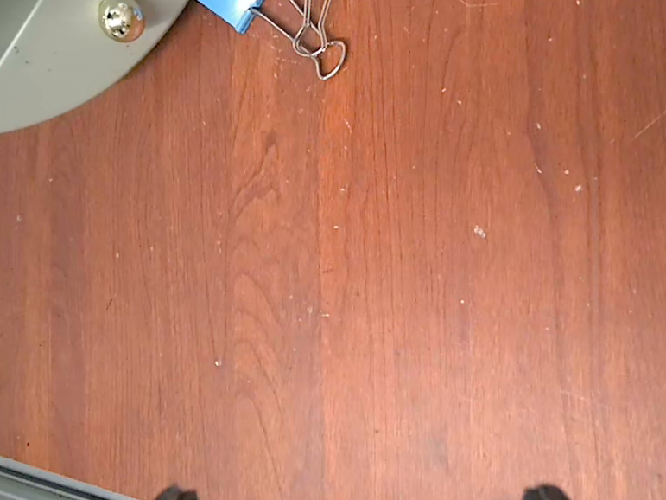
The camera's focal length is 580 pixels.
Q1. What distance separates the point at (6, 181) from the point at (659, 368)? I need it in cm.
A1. That's roughly 44.3 centimeters.

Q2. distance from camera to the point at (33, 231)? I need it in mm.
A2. That's 433 millimeters.

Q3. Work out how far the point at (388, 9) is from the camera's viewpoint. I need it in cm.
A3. 28.2 centimeters, roughly.

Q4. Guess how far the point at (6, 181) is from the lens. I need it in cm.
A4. 44.8 centimeters from the camera.

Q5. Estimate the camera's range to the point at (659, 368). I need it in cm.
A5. Maybe 22.9 centimeters.

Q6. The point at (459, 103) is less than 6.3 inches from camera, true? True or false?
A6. False

